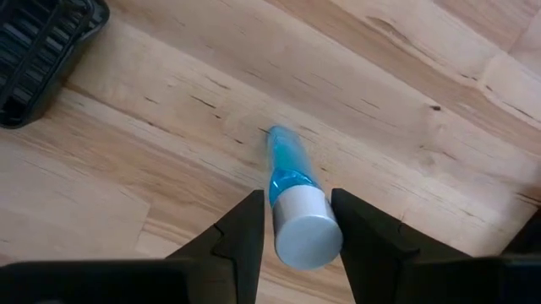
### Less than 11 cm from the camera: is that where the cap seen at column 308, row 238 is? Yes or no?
yes

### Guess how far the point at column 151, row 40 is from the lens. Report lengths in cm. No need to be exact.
approx. 14 cm

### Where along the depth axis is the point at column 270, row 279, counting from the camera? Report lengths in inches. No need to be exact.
approx. 8 in

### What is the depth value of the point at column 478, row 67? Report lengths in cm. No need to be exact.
approx. 17 cm

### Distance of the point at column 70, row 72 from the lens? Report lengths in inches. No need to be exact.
approx. 6 in

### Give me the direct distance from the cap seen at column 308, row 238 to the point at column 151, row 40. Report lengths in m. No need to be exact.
approx. 0.13 m

